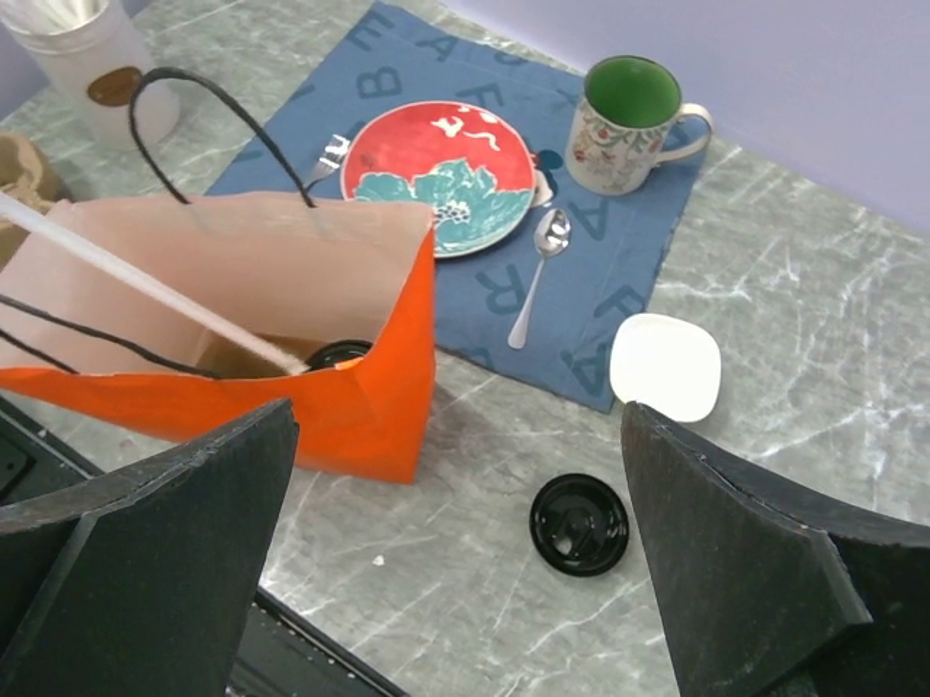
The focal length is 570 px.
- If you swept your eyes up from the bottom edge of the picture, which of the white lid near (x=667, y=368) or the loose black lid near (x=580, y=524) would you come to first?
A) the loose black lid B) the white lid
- A
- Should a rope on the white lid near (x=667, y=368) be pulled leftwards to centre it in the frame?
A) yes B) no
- A
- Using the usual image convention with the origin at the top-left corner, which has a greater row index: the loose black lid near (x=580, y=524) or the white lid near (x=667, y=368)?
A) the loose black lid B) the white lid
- A
